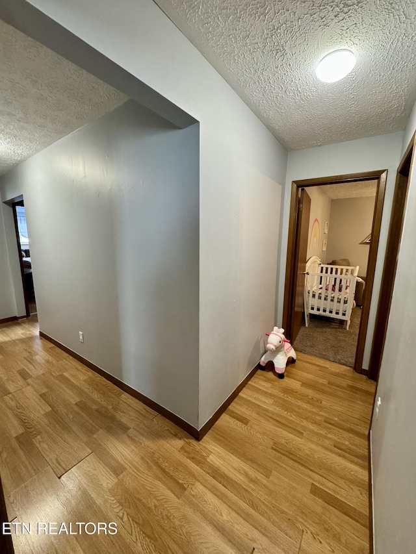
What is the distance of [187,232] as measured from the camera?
134 cm

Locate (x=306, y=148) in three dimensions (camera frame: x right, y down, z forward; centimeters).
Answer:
(106, -139, 231)

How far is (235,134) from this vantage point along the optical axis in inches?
59.9

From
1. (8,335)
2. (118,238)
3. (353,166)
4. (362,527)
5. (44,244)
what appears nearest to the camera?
(362,527)

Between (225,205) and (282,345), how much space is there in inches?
63.4

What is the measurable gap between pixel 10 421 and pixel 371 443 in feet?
8.79

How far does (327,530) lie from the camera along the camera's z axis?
1.07 metres

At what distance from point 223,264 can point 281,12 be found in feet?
4.15

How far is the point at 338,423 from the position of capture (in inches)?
66.8

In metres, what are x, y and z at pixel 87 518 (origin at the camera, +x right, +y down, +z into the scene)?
(-0.62, 1.25, 1.10)

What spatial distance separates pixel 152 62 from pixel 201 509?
222cm

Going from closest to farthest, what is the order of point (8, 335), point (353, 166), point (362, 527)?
1. point (362, 527)
2. point (353, 166)
3. point (8, 335)

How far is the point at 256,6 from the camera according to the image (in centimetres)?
92

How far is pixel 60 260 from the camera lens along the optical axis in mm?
2424

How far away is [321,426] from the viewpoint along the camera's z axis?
1.67m

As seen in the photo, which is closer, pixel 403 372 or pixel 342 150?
pixel 403 372

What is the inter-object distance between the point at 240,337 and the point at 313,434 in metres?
0.87

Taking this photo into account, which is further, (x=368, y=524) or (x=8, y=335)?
(x=8, y=335)

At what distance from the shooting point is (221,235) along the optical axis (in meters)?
1.52

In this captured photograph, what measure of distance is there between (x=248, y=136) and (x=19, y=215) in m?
6.63

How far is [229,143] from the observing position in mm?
1475

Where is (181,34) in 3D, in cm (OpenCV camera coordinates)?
(-13, -119, 105)

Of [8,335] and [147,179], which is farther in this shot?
[8,335]
